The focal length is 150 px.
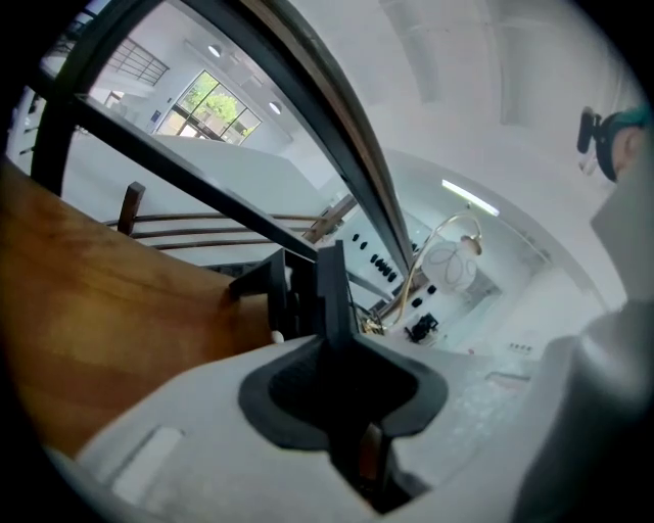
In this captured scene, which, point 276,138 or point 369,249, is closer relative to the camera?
point 369,249

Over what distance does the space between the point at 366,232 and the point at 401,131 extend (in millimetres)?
2564

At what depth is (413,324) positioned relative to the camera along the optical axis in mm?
5361

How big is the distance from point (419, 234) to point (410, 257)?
10.327ft

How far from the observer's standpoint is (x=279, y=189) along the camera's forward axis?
1.590 meters

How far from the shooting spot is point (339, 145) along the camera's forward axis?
0.678 feet

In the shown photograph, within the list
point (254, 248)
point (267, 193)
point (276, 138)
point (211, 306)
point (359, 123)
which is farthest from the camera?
point (276, 138)

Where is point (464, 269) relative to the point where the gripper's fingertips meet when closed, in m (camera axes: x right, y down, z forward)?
(0.270, -0.034, 0.161)

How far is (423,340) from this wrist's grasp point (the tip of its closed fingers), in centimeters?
667.1

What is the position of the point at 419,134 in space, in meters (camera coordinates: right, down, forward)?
(1.228, -1.815, 1.682)

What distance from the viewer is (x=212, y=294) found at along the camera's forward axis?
14.4 cm

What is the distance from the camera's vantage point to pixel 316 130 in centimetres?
18.3

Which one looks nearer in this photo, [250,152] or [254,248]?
[250,152]

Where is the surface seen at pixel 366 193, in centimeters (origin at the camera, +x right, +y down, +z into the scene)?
(6.6, -13.7, 30.0)

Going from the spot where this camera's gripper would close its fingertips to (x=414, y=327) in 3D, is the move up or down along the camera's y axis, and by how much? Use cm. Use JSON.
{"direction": "down", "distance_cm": 254.9}

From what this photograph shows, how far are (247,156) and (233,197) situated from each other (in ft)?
4.959

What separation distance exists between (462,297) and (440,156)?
552.4 cm

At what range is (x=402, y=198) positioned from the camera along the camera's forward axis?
3.751m

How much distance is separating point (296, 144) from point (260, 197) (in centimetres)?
469.0

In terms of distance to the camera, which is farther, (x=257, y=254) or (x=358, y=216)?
(x=358, y=216)

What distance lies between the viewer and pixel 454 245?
0.988ft

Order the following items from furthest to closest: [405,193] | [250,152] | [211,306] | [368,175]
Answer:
[405,193]
[250,152]
[368,175]
[211,306]

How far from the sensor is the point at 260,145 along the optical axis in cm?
506.8

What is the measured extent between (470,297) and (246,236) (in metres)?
6.952

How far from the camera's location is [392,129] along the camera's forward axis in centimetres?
200.9

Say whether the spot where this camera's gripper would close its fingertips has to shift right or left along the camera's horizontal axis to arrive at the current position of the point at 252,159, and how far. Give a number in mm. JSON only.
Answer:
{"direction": "left", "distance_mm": 796}

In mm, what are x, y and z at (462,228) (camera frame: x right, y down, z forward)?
(2759, -684, 2725)
